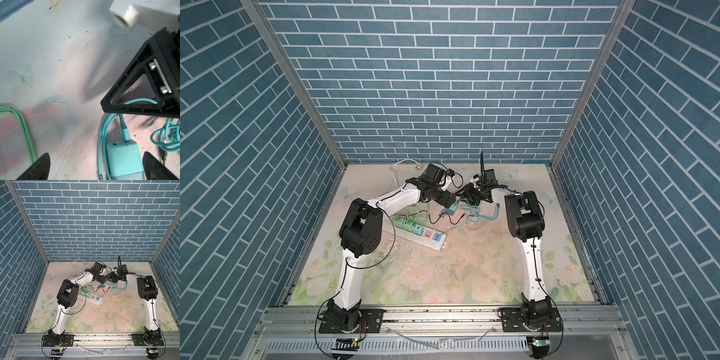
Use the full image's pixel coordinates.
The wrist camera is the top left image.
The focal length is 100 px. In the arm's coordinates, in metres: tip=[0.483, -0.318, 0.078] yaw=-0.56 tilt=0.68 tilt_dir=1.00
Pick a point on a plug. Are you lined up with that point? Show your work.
Plug: at (123, 157)
Where the gripper would land, going straight down: (94, 143)
Error right in the image ≈ 0.041 m
Error up in the image ≈ -0.014 m
Image right, in the arm's axes = (cos(yaw), sin(yaw)) = (cos(-0.56), sin(-0.56)) = (0.847, -0.531)
Image up, in the arm's axes = (-sin(yaw), cos(yaw)) = (0.531, 0.847)
Move = error right * image right + error up * image up = 0.041 * (0.847, -0.531) + (-0.014) * (0.531, 0.847) = (0.027, -0.034) m
Goal = tip + move = (0.483, -0.318) + (0.027, -0.034) = (0.510, -0.352) m
Length of the move = sqrt(0.027^2 + (-0.034)^2) = 0.043 m
Lined up (within 0.02 m)? 0.043 >= 0.02, so no
